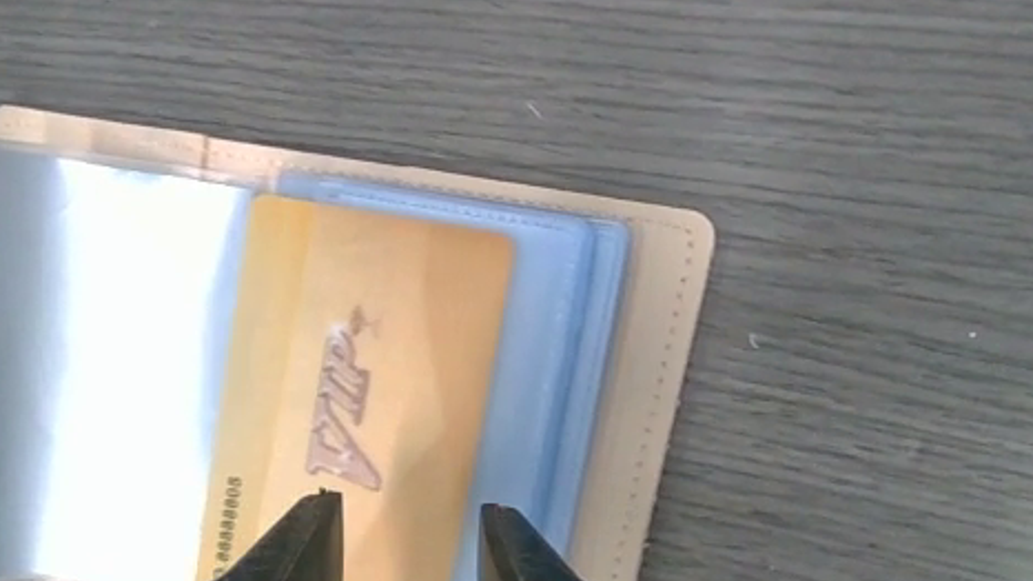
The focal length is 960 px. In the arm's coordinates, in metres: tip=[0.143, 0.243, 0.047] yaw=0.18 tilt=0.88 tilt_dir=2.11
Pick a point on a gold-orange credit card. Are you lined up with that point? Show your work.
Gold-orange credit card: pixel (371, 287)
Spot straight below the gripper: (464, 500)
Offset right in the image ~ -0.018 m
Offset up in the image ~ 0.039 m
Image right, in the arm's axes = (cos(yaw), sin(yaw)) = (cos(0.18), sin(0.18)) = (0.984, 0.179)
Image up, in the arm's axes = (-sin(yaw), cos(yaw)) = (-0.179, 0.984)
Move = offset right * image right + offset up * image up = -0.018 * (0.984, 0.179) + 0.039 * (-0.179, 0.984) = (-0.025, 0.035) m
New position = tip + move = (0.143, 0.243) + (-0.025, 0.035) = (0.118, 0.278) m
Length of the move = sqrt((-0.025)**2 + 0.035**2) = 0.043 m
Lined up (within 0.02 m)? 0.043 >= 0.02, so no
